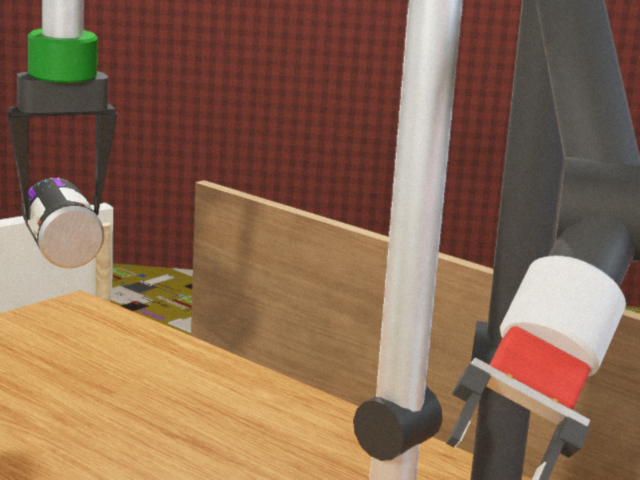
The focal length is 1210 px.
> please estimate depth for the spot at pixel (454, 128)
Give it in m. Leave out the unit.
4.10
> Measured from the camera, is the spot at pixel (163, 289) farther than the can at (63, 224)? (yes/no)
yes
> How far are the spot at pixel (540, 93) and the can at (63, 224) from each other in m? Leave out the unit.
0.56
> Need depth of the spot at pixel (540, 93) from the camera. Give it in m. Leave out the unit.
1.08
> At what distance from the camera does the spot at pixel (502, 442) appear in m? Leave out the unit.
1.24
